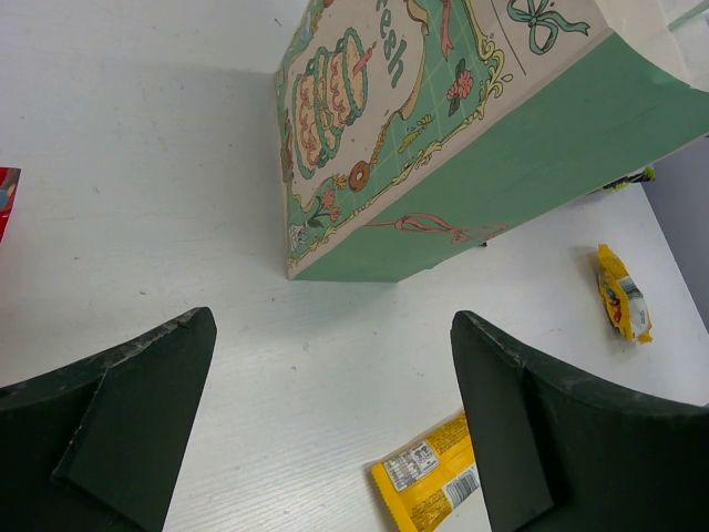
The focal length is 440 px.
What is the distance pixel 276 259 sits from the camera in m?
0.36

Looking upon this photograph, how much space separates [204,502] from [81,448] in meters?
0.24

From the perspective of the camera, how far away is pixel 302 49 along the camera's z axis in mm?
346

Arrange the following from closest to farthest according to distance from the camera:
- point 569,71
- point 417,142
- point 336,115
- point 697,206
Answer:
1. point 569,71
2. point 417,142
3. point 336,115
4. point 697,206

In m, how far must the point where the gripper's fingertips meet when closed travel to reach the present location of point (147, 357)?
0.06

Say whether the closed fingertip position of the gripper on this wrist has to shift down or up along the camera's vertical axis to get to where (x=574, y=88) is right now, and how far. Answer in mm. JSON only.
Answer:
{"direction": "up", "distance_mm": 84}

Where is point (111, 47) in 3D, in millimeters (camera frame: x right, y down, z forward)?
(-190, -180, 348)

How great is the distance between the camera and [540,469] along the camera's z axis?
0.263ft

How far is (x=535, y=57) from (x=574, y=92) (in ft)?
0.07

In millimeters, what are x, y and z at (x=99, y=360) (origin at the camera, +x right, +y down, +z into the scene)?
(-55, 20, 96)

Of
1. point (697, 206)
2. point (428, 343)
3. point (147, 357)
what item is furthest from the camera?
point (697, 206)

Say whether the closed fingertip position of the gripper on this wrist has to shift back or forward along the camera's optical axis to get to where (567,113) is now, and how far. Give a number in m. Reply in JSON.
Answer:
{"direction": "forward", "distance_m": 0.025}

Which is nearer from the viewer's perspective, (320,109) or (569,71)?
(569,71)

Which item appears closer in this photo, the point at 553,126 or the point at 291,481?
the point at 553,126

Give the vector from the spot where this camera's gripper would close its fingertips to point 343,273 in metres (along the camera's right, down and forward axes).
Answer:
(0.004, -0.014, 0.208)

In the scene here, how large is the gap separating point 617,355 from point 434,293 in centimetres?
28.2

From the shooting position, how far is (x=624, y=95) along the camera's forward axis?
0.17m

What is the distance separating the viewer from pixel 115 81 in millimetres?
341

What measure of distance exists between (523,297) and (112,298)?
404mm

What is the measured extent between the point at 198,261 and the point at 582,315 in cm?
44.7

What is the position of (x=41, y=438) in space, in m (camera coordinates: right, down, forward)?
(-0.048, 0.026, 0.067)

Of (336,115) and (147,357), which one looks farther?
(336,115)

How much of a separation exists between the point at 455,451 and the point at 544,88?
0.968 feet

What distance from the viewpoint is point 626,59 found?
0.15m

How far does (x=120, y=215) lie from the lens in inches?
12.23

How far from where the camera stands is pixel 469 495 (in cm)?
34.7

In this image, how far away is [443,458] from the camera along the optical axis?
0.35m
